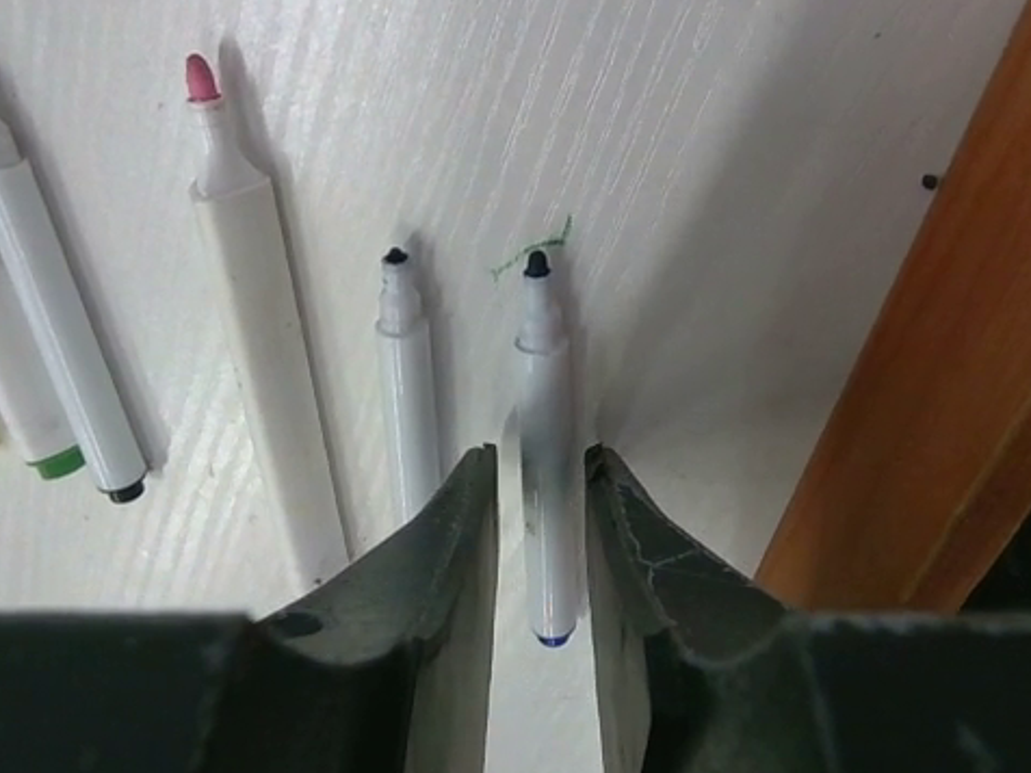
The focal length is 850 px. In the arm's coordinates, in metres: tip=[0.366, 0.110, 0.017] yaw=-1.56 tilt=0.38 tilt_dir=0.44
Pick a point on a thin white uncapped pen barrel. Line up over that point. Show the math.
Thin white uncapped pen barrel: at (546, 403)
Where the gripper would land: (542, 456)
Error right in the picture ≈ 0.000 m
Error up in the picture ≈ 0.011 m
Picture right, in the arm's axes = (cos(yaw), sin(yaw)) = (cos(-1.56), sin(-1.56)) = (0.011, -1.000)
Picture up, in the arm's axes = (-sin(yaw), cos(yaw)) = (1.000, 0.011)
Move = error right * picture right + error up * picture up = 0.000 * (0.011, -1.000) + 0.011 * (1.000, 0.011) = (0.011, 0.000) m
Target = tip + move = (0.366, 0.110) + (0.011, 0.000) = (0.377, 0.110) m
Distance to move = sqrt(0.011^2 + 0.000^2) = 0.011 m
Lined up before the move (within 0.02 m)? 0.011 < 0.02, so yes
